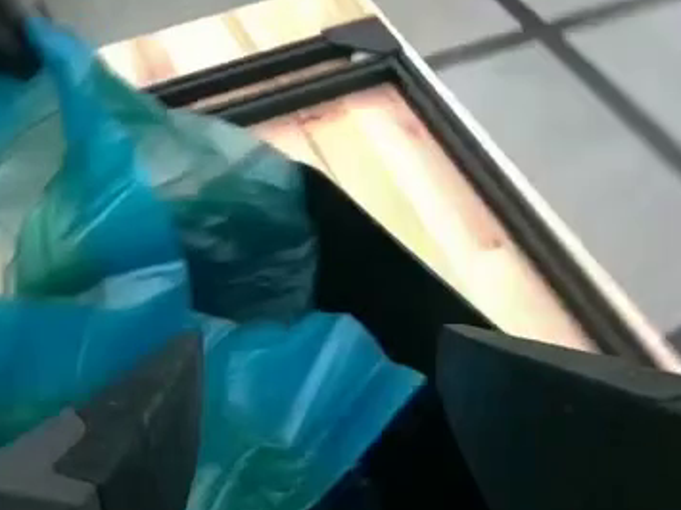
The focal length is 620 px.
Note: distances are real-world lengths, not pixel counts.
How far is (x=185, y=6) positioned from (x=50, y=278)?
6.801 feet

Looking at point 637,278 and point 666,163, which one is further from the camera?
point 666,163

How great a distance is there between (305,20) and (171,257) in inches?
20.78

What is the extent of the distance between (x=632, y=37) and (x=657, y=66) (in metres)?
0.140

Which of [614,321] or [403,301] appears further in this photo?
[614,321]

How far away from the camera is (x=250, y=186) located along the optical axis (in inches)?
8.45

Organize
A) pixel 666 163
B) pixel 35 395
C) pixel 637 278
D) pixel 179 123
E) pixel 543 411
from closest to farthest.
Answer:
pixel 543 411, pixel 35 395, pixel 179 123, pixel 637 278, pixel 666 163

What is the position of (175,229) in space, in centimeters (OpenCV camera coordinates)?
(-5.6, -0.9, 20.5)

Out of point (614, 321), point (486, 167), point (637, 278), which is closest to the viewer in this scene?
point (614, 321)

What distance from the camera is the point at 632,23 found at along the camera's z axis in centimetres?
195.0

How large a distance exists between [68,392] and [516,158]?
1560mm

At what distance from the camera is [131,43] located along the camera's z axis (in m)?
0.642

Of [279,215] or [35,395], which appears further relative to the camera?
[279,215]

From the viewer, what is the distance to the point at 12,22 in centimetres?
19.5

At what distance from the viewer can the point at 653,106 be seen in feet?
5.702

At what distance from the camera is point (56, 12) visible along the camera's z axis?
2017mm

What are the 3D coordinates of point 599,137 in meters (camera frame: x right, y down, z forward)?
(0.653, -0.303, 1.669)

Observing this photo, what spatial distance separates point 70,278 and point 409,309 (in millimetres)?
111

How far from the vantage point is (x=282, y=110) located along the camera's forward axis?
0.576 metres

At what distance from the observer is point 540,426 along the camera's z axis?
8.0 cm

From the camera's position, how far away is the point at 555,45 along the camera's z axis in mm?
1889

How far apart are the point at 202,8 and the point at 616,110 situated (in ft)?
4.247

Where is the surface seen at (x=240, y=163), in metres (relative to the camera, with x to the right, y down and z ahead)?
(-0.035, -0.032, 0.212)
